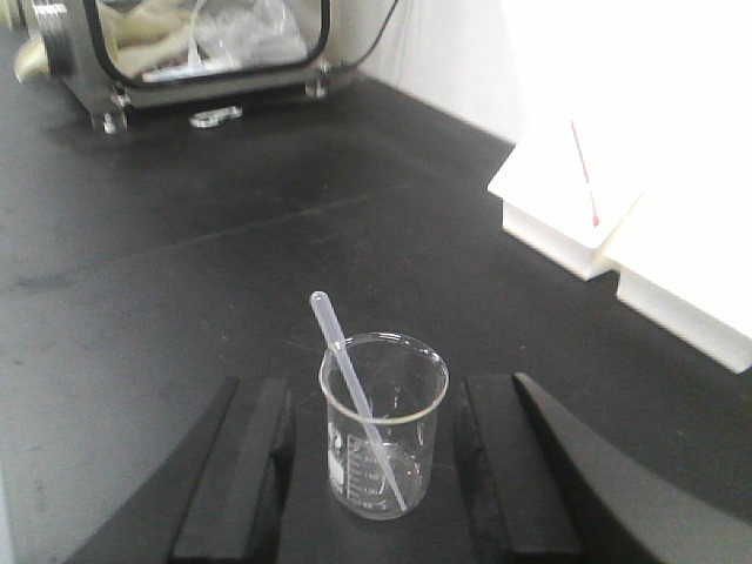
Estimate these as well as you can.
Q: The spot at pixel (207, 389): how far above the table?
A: 0.0 inches
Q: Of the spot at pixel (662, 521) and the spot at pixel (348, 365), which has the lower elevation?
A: The spot at pixel (348, 365)
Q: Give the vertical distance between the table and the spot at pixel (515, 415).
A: 11.1 inches
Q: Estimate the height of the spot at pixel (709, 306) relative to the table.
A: 2.3 inches
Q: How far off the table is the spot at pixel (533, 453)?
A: 11.1 inches
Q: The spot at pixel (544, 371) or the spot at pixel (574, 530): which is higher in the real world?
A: The spot at pixel (574, 530)
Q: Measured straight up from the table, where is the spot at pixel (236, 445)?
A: 11.1 inches
